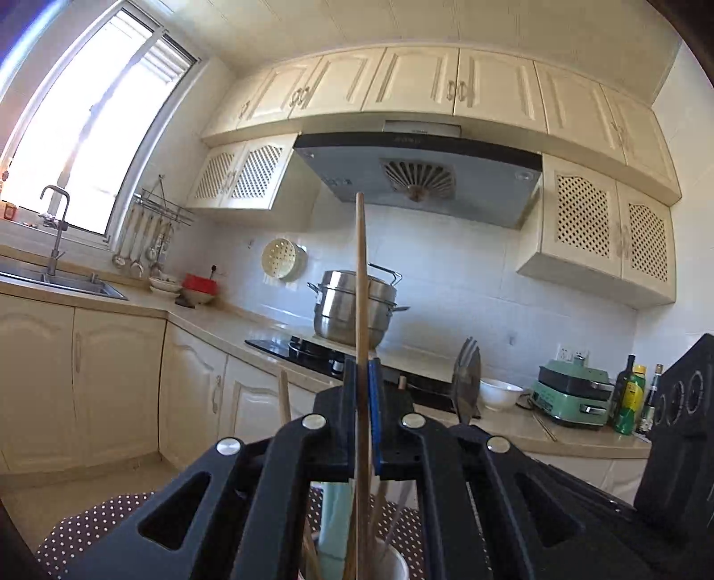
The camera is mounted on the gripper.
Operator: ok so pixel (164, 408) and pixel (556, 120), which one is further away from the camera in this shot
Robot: As for pixel (164, 408) and pixel (556, 120), the farther away is pixel (164, 408).
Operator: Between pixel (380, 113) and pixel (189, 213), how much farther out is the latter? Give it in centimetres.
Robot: The range offset of pixel (189, 213) beyond pixel (380, 113) is 52.5 cm.
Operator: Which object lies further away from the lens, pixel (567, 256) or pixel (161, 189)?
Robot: From the camera's viewpoint, the farther of pixel (567, 256) and pixel (161, 189) is pixel (161, 189).
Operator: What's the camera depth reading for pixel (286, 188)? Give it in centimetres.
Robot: The distance from the camera to pixel (286, 188) is 120.9 cm.
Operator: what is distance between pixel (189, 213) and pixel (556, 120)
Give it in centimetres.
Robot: Pixel (189, 213) and pixel (556, 120) sit about 199.3 cm from each other.
